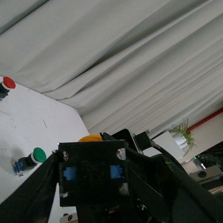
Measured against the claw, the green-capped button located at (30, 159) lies left.
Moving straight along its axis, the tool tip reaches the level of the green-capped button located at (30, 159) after 230 millimetres.
